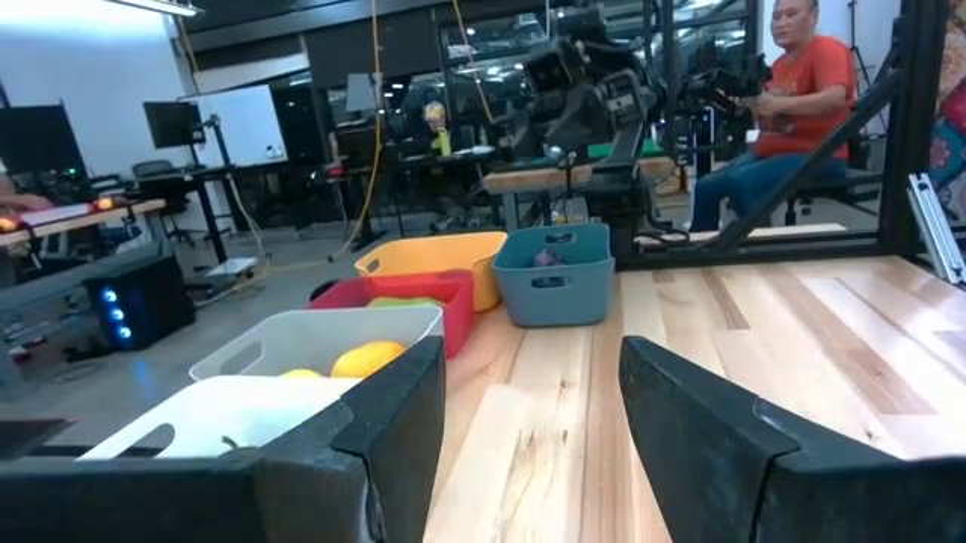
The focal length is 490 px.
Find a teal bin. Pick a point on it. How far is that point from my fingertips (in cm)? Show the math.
Where the fingertips would meet: at (533, 361), depth ≈ 11.0 cm
Teal bin: at (557, 291), depth ≈ 55.9 cm
Forward = object depth - fingertip depth = 55.9 - 11.0 = 44.9 cm
Right of the fingertips ≈ 6.9 cm
Down from the fingertips ≈ -0.1 cm
Straight-line distance = √(forward² + right² + down²) = √(44.9² + 6.9² + (-0.1)²) = 45.4 cm
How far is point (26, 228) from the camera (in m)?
2.35
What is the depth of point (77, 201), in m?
3.15
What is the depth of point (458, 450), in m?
0.39
